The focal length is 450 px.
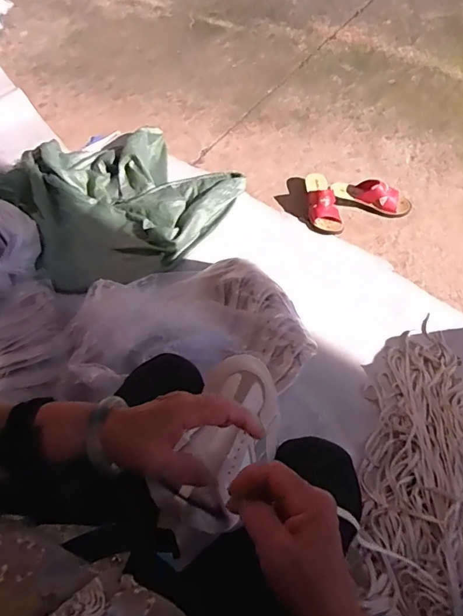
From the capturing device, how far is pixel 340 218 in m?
1.286

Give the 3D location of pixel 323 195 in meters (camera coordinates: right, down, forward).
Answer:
(0.256, -0.311, 1.251)

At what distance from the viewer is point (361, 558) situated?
2.681 feet

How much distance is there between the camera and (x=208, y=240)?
1.266 metres

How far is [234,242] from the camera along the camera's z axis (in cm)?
126.4

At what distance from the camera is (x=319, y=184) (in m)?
1.321

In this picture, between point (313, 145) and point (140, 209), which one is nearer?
point (140, 209)

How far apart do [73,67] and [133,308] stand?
1.378 metres

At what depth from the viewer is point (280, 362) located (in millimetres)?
916

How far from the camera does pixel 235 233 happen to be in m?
1.278

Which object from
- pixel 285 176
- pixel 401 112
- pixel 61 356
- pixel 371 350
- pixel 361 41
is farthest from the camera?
pixel 361 41

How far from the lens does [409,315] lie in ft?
3.707

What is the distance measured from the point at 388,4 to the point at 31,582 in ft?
8.260

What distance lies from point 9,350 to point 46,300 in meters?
0.164

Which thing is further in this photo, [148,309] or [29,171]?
[29,171]

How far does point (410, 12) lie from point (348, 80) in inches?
26.25

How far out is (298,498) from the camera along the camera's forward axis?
0.311 meters

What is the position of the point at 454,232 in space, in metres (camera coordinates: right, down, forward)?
(0.641, -0.217, 1.299)

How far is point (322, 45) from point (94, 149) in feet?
3.467

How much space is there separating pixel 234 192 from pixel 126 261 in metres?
0.375

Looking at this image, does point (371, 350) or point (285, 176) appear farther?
point (285, 176)

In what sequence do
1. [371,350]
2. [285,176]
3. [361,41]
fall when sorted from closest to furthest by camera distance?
[371,350]
[285,176]
[361,41]

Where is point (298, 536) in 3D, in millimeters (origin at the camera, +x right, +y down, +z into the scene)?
(44, 150, 297)
